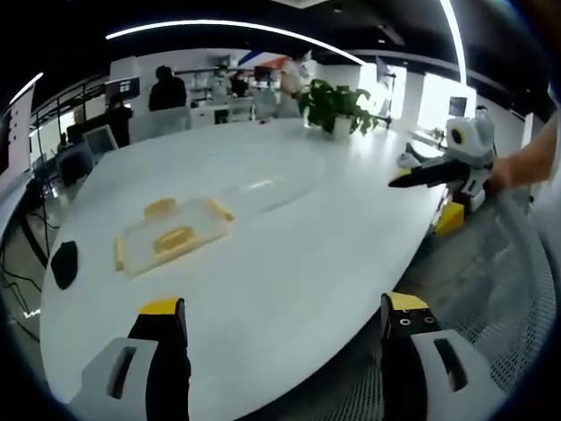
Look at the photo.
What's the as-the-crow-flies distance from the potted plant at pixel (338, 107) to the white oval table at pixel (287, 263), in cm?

73.7 cm

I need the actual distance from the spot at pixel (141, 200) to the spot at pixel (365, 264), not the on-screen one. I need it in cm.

43.7 cm

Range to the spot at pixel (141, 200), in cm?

33.1 cm

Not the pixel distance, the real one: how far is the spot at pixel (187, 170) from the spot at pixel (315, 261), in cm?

40.3 cm

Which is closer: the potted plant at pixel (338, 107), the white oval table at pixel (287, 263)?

the white oval table

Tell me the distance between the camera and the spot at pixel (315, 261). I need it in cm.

23.7 cm

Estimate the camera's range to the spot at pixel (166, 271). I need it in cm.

20.2 cm

